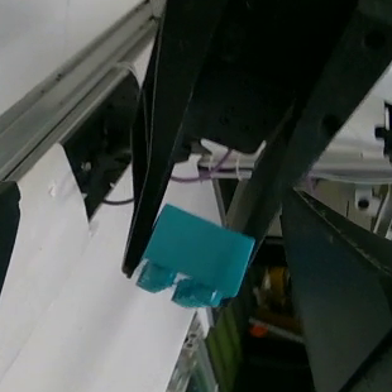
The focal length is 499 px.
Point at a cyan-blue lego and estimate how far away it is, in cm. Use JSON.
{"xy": [196, 256], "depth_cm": 16.1}
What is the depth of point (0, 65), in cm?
48.6
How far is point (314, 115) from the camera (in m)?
0.18
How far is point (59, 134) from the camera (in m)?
0.57
